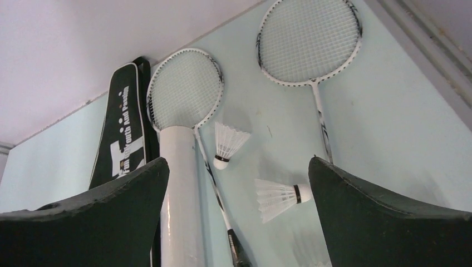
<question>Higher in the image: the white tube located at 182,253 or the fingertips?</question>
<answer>The fingertips are higher in the image.</answer>
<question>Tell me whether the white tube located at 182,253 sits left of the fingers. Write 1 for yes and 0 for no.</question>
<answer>1</answer>
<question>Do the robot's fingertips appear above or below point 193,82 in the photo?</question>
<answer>The robot's fingertips appear below point 193,82 in the photo.</answer>
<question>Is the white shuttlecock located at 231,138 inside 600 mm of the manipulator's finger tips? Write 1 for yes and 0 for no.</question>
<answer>1</answer>
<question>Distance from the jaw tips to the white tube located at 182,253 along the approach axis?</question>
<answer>I'd say 6 mm.</answer>
